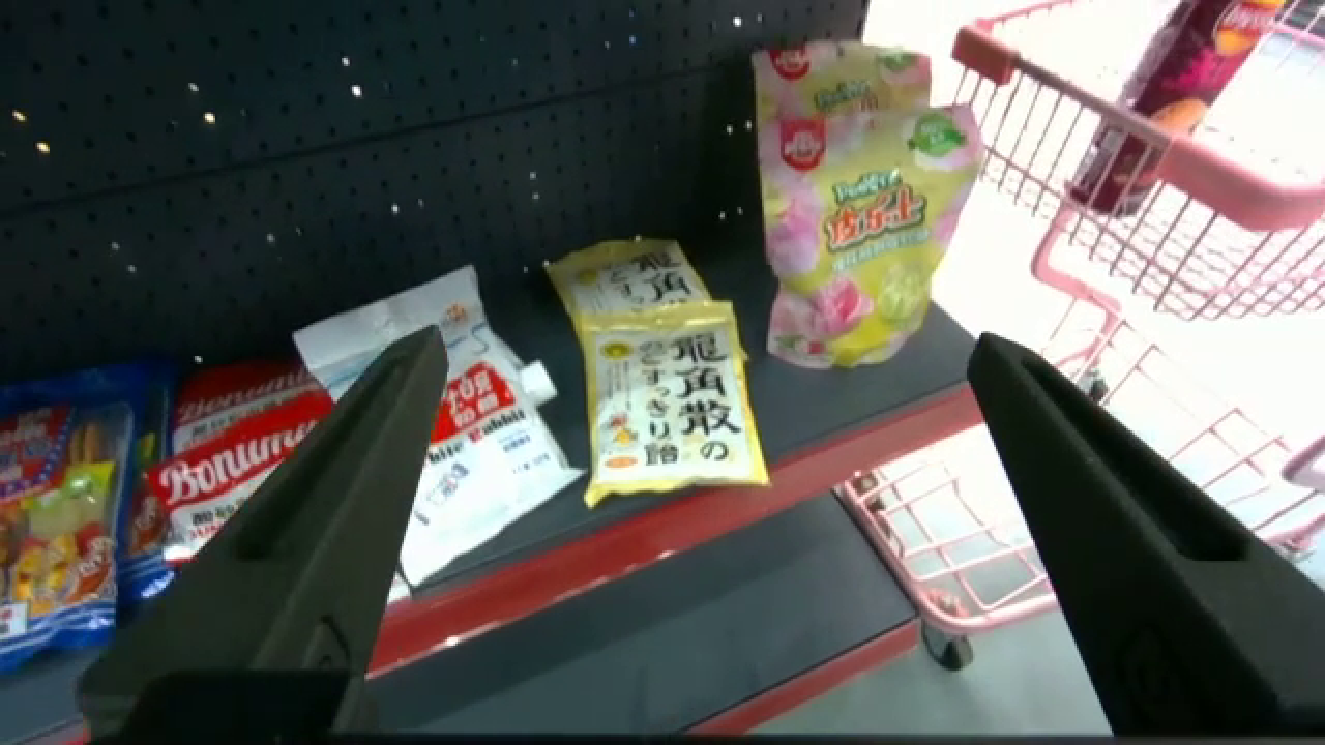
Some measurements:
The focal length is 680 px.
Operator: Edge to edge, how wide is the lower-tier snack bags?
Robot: Somewhere near 12.2 centimetres.
